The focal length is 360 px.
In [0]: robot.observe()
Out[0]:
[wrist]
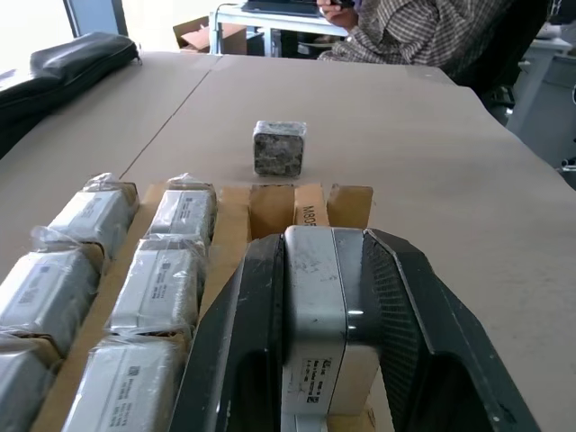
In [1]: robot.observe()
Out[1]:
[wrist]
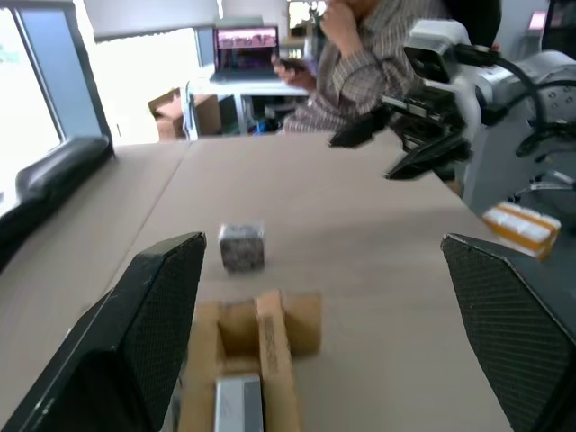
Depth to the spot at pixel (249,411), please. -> 6.5 inches
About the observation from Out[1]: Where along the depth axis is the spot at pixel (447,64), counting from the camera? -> 12.2 inches
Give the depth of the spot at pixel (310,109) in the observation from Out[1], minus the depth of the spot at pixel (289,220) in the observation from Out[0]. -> 28.7 inches
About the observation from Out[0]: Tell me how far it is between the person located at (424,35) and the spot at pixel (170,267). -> 32.2 inches
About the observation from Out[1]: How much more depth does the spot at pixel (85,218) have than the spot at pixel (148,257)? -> 13.9 inches
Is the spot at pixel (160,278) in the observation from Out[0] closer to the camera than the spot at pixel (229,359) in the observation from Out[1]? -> Yes
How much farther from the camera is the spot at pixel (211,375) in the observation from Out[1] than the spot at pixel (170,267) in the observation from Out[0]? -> 2.2 inches
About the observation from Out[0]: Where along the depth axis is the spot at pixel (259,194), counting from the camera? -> 7.8 inches
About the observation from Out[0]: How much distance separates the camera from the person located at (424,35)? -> 29.8 inches
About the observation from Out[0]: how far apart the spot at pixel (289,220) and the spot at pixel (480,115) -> 13.8 inches
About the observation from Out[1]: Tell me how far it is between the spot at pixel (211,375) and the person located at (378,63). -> 33.7 inches
